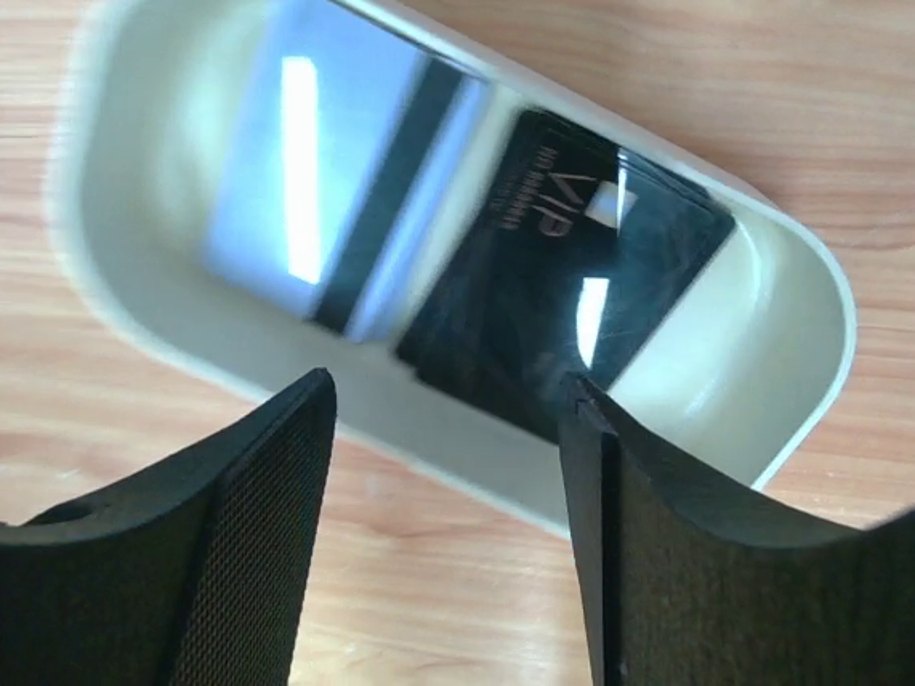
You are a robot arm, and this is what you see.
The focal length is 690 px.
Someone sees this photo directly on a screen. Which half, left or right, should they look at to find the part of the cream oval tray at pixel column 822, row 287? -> right
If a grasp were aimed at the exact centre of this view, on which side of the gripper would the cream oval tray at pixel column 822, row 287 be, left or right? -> right
